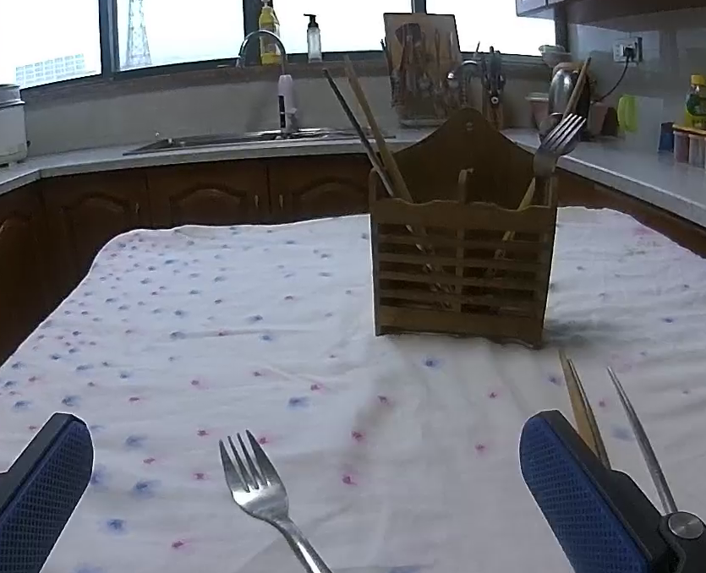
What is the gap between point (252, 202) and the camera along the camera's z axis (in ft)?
4.654

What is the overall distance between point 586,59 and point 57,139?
89.71 inches

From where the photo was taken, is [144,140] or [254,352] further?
[144,140]

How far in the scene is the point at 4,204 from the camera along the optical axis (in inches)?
49.14

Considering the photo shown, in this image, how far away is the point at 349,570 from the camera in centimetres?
23.1

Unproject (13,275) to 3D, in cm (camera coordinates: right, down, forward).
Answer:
(-99.3, -2.4, 130.2)

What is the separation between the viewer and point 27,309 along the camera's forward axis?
1.366 meters

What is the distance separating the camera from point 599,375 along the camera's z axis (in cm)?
39.3

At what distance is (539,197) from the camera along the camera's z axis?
450mm

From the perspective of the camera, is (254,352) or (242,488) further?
(254,352)

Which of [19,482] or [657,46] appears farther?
[657,46]

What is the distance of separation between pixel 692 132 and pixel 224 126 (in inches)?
63.42

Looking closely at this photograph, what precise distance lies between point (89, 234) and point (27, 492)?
1620mm

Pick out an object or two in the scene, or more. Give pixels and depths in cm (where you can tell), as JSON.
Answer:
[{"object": "flowered tablecloth", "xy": [215, 348], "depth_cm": 45.0}, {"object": "sink", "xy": [257, 137]}, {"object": "slatted wooden utensil holder", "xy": [464, 255], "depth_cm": 43.9}, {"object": "steel fork", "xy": [325, 568], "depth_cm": 23.1}]

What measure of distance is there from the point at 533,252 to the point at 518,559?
26.2 cm

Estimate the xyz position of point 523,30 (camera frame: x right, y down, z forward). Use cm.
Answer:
(73.5, -105.0, 190.8)

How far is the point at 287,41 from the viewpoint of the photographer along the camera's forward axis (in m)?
1.848

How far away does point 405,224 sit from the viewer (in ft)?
1.446
